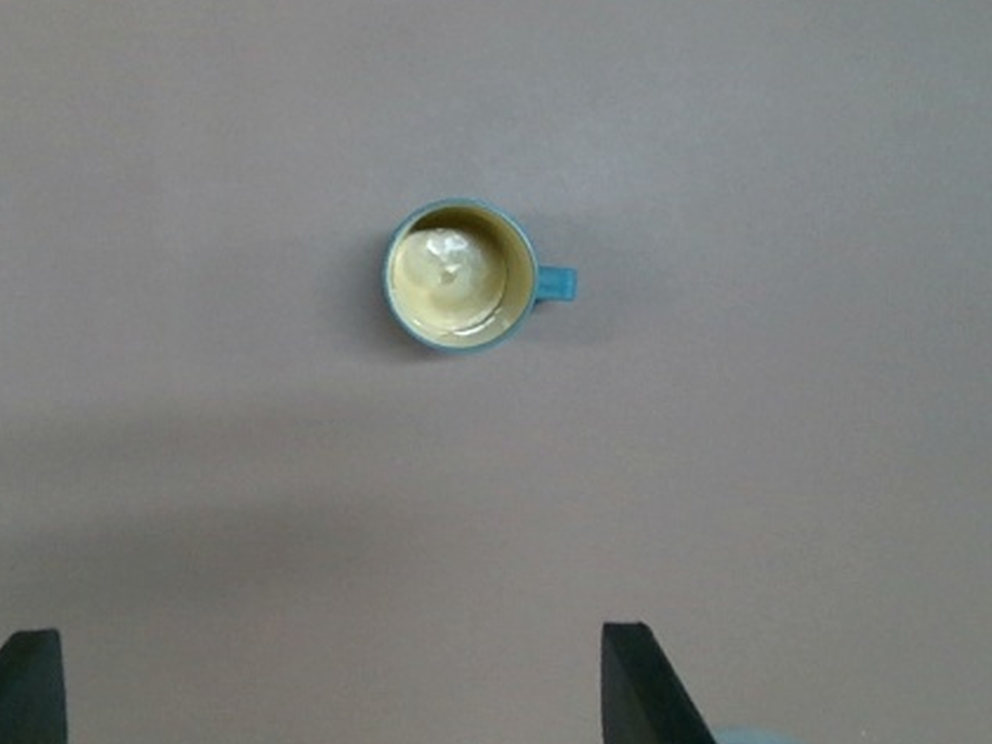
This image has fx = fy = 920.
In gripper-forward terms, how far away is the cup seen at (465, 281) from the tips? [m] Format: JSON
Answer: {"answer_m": 0.414}
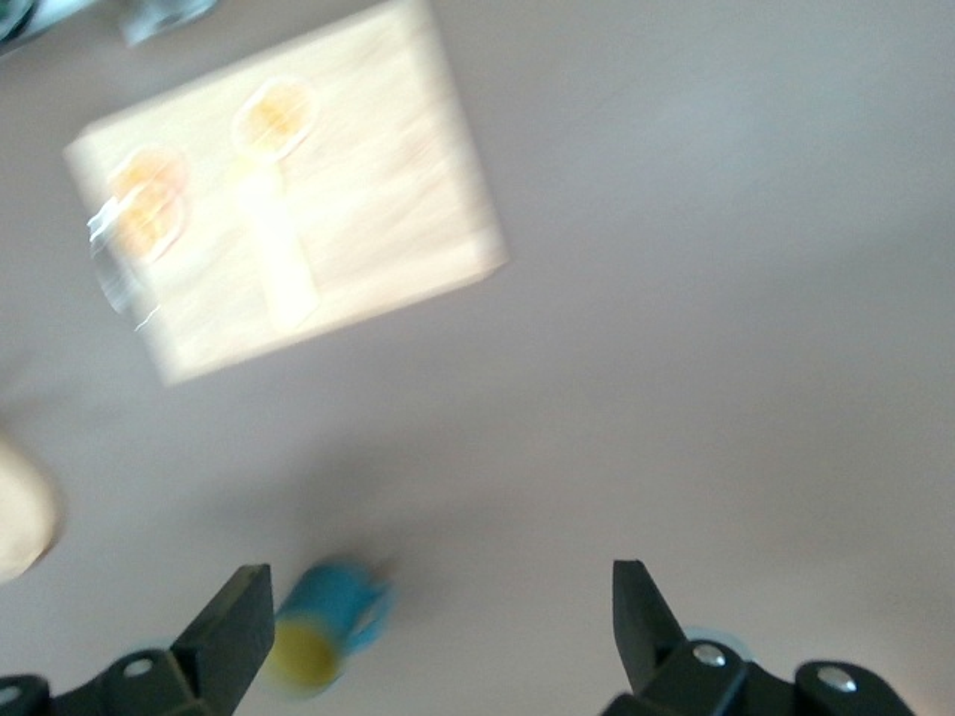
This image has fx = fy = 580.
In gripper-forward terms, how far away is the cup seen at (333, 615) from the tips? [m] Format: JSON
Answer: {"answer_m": 0.333}
